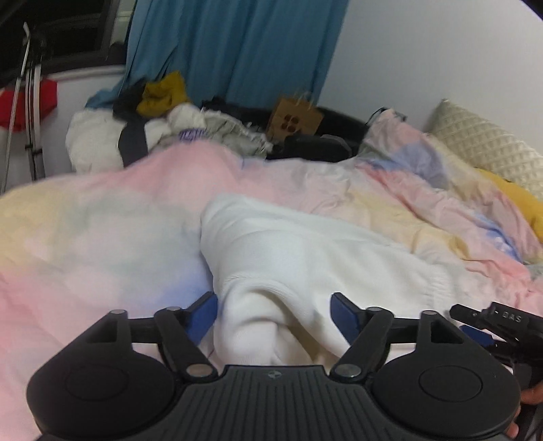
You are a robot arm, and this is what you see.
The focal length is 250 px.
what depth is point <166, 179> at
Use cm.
42.6 cm.

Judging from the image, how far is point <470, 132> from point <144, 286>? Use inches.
I'd say 58.1 in.

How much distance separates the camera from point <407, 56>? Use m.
Point <407, 56> sits about 1.197 m away.

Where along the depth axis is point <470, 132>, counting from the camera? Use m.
It's 0.940 m away.

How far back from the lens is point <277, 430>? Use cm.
It's roughly 4.4 cm from the lens.

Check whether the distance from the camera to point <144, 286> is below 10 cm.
no

